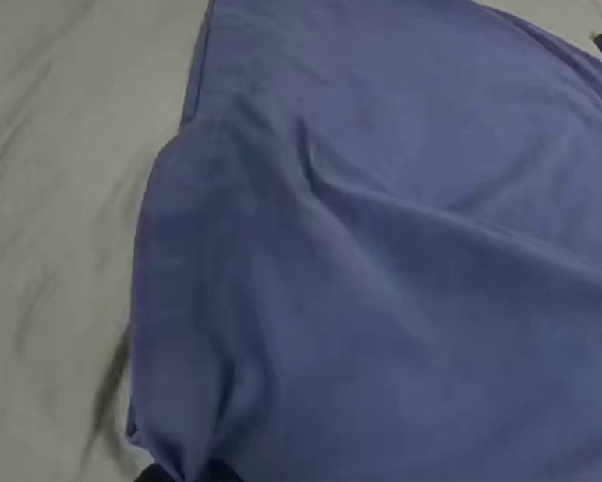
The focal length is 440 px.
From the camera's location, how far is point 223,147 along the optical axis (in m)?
0.18

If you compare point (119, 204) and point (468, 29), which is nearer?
point (119, 204)

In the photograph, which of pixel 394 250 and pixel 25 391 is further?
pixel 394 250

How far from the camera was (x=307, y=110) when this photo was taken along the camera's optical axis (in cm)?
20.6

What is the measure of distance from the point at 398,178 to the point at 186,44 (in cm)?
13.2

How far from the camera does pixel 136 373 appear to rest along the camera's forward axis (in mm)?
130

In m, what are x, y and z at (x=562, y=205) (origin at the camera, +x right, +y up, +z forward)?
(0.149, 0.022, 0.228)

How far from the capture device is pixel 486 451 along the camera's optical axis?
148 mm

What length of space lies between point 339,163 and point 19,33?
0.19 meters

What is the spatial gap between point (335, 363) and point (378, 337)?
0.064 feet

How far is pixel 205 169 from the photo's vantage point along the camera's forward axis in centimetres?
17.4

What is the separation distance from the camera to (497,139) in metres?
0.24

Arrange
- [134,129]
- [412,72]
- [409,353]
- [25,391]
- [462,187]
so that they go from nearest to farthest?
[25,391], [409,353], [134,129], [462,187], [412,72]

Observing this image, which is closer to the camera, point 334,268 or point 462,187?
point 334,268

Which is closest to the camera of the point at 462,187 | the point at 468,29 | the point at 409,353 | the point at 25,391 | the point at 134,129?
the point at 25,391

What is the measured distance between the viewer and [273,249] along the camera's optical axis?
0.537ft

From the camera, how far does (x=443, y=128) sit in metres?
0.23

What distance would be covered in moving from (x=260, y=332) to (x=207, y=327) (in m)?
0.02

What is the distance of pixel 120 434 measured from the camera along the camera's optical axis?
118 mm

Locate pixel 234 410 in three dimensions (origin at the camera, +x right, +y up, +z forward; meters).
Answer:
(-0.020, -0.055, 0.135)

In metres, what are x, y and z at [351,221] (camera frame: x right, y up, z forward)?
(0.020, 0.008, 0.179)

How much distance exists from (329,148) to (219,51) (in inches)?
3.19

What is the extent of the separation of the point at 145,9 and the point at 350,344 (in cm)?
22.2
